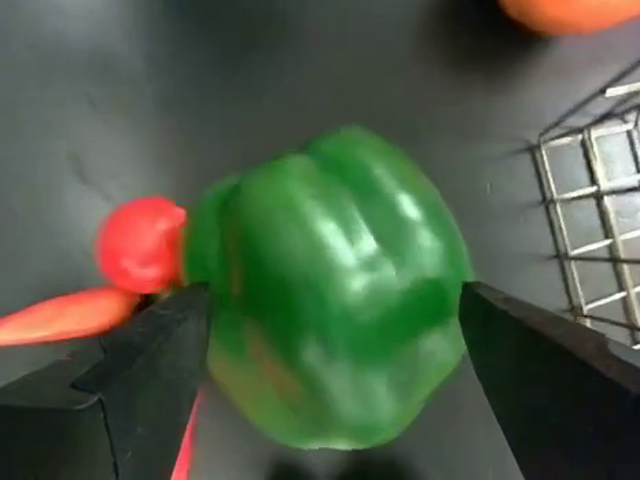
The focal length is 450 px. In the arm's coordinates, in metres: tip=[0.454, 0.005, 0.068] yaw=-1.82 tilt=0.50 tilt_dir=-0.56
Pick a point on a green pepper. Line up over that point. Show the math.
Green pepper: pixel (327, 251)
Going straight down, the gripper lands at: (348, 306)
Offset right in the picture ≈ -0.006 m
Offset up in the picture ≈ 0.013 m
Picture right, in the arm's axes = (cos(yaw), sin(yaw)) = (cos(-1.82), sin(-1.82)) = (-0.247, -0.969)
Picture up, in the arm's axes = (-sin(yaw), cos(yaw)) = (0.969, -0.247)
Move = offset right · picture right + offset up · picture up = -0.006 · (-0.247, -0.969) + 0.013 · (0.969, -0.247) = (0.014, 0.003) m
New position = tip + move = (0.454, 0.005) + (0.014, 0.003) = (0.468, 0.008) m
Distance to move = √(0.014² + 0.003²) = 0.014 m
Lined up already (within 0.02 m)? 0.014 < 0.02, so yes
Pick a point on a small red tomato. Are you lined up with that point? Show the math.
Small red tomato: pixel (140, 231)
Going straight down, the gripper lands at: (348, 306)
Offset right in the picture ≈ -0.056 m
Offset up in the picture ≈ 0.022 m
Picture right, in the arm's axes = (cos(yaw), sin(yaw)) = (cos(-1.82), sin(-1.82)) = (-0.247, -0.969)
Picture up, in the arm's axes = (-sin(yaw), cos(yaw)) = (0.969, -0.247)
Move = offset right · picture right + offset up · picture up = -0.056 · (-0.247, -0.969) + 0.022 · (0.969, -0.247) = (0.035, 0.049) m
New position = tip + move = (0.454, 0.005) + (0.035, 0.049) = (0.489, 0.054) m
Distance to move = √(0.035² + 0.049²) = 0.060 m
Lined up (within 0.02 m)? 0.060 ≥ 0.02, so no
